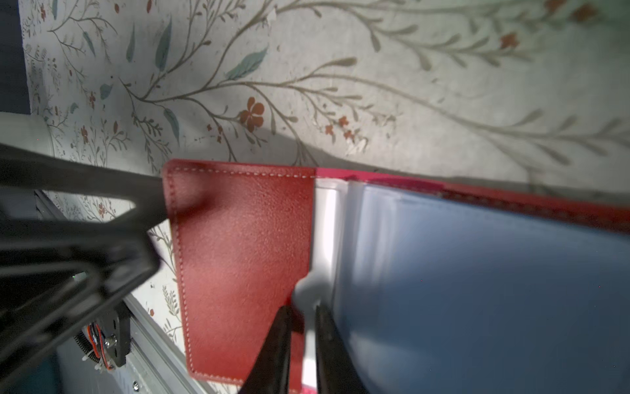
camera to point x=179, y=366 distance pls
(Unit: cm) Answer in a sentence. The distance between the lens and point x=179, y=366 is 18.1 centimetres.
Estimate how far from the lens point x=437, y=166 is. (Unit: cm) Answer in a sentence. Point x=437, y=166 sits 7.0 centimetres from the camera.
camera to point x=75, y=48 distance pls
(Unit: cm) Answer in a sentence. In camera coordinates, point x=75, y=48 has a depth of 22.1 centimetres.
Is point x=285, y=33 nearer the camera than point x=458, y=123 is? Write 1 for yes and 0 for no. 0
